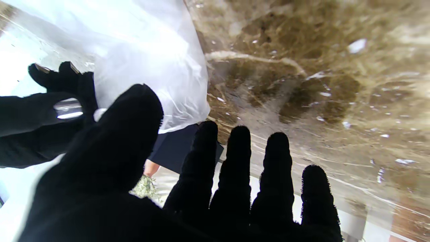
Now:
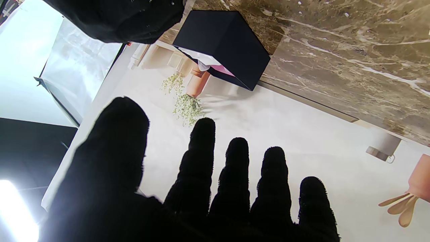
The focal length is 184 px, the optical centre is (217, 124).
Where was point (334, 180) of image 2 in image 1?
out of view
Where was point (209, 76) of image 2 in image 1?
hidden
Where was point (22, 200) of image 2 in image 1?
out of view
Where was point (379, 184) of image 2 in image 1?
out of view
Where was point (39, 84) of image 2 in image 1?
out of view
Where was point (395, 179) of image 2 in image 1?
out of view
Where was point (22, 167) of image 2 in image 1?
out of view
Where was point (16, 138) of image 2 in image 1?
out of view
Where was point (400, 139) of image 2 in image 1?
[364, 219]
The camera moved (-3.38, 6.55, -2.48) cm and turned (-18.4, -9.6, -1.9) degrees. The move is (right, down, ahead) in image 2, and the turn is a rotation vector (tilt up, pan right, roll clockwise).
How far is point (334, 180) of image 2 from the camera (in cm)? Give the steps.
Same point in image 1: out of view, so can't triangulate
Depth by eye ≈ 50.6 cm
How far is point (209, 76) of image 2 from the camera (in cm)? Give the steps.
Same point in image 1: hidden, so can't triangulate
Depth by eye ≈ 75.4 cm
